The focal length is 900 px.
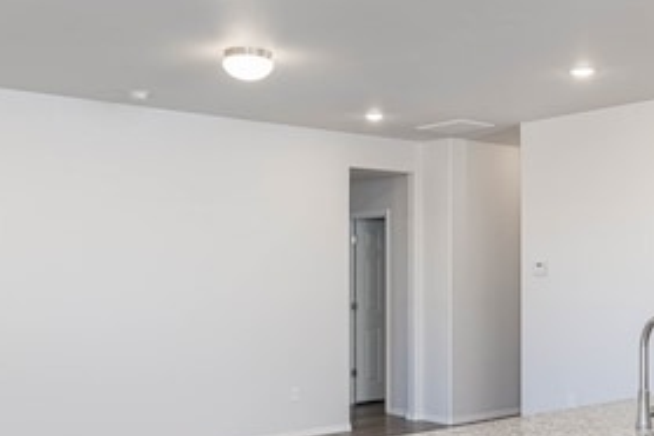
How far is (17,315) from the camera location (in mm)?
6219

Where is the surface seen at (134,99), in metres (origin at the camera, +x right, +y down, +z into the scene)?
(-1.33, -0.81, 6.57)

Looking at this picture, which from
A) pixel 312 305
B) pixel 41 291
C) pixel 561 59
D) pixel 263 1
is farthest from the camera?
pixel 312 305

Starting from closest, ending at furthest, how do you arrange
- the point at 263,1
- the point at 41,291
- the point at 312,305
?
1. the point at 263,1
2. the point at 41,291
3. the point at 312,305

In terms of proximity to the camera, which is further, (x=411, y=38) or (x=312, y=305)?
(x=312, y=305)

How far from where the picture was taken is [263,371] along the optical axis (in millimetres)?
7342

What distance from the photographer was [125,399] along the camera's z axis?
662cm

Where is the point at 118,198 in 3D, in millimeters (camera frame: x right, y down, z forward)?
(-1499, -127, 6722)

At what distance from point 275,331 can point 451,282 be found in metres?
1.77

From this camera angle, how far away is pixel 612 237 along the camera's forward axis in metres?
6.55

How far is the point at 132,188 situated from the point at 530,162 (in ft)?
10.1

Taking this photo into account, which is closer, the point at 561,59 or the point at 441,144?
the point at 561,59

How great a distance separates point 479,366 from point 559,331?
1.54 metres

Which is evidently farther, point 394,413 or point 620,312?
point 394,413

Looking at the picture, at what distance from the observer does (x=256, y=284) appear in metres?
7.35

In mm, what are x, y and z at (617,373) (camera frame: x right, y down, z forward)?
(2156, 1150, 6434)

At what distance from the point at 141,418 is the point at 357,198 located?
3.74 metres

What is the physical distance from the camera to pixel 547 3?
4172mm

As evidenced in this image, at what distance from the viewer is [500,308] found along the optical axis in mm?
8512

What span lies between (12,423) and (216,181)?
2344mm

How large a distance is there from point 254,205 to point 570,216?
2.52 metres

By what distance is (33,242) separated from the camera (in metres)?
6.34

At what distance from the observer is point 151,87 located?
6159 mm
